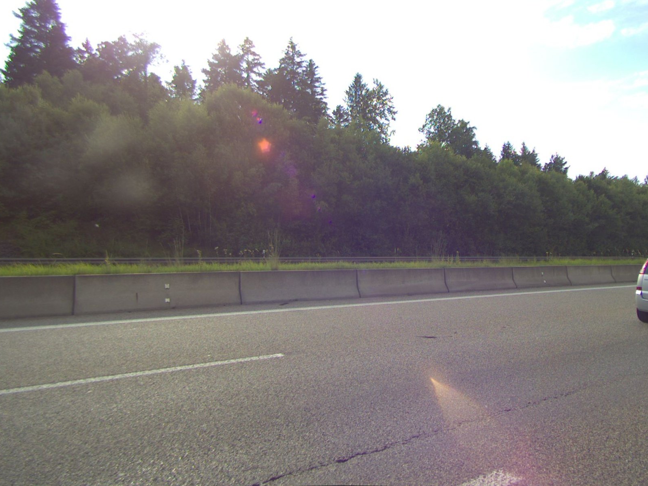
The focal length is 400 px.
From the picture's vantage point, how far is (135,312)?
8.62m

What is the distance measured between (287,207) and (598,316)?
27.3 m

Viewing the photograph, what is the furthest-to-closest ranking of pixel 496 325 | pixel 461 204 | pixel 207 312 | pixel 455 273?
pixel 461 204
pixel 455 273
pixel 207 312
pixel 496 325

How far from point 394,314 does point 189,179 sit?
2464cm

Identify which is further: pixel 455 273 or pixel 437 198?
pixel 437 198

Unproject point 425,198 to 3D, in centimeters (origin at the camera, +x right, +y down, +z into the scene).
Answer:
(1024, -432, 3985)

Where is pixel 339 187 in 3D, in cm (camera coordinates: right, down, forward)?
(150, -488, 3629)

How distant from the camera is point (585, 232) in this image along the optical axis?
54.7m

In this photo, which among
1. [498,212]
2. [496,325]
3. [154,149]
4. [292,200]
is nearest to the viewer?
[496,325]

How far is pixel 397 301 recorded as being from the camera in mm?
10198

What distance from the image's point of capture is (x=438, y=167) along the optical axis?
4320 cm

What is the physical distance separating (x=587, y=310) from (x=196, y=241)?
28.1m

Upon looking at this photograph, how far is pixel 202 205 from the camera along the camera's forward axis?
31.4m

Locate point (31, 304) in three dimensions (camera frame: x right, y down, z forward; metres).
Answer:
(-5.87, 1.19, 8.41)

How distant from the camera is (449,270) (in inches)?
538

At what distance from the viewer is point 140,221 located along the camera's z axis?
103ft

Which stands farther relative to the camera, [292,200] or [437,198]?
[437,198]

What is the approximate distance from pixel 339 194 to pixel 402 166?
27.1ft

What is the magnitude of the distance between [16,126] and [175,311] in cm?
2864

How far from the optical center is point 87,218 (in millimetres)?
31568

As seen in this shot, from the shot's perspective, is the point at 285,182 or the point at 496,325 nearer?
the point at 496,325

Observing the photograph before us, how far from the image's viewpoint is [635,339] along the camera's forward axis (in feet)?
22.7

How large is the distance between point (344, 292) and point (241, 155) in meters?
26.3
